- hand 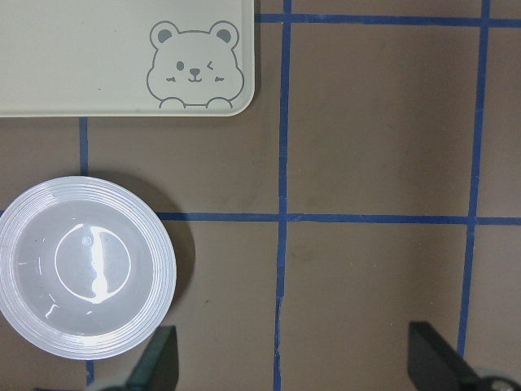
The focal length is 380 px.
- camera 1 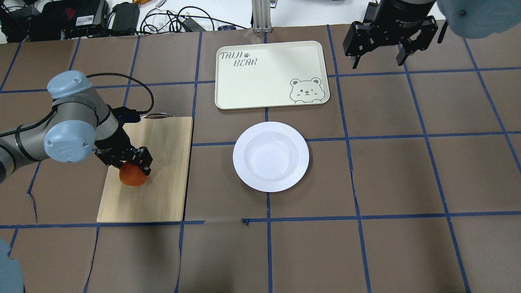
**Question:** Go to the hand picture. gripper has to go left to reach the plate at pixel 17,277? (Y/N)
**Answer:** Y.

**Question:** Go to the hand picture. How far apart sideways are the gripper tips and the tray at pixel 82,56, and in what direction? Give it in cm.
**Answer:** 22.6 cm to the left.

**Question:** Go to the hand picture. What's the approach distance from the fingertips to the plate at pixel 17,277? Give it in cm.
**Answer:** About 28.7 cm.

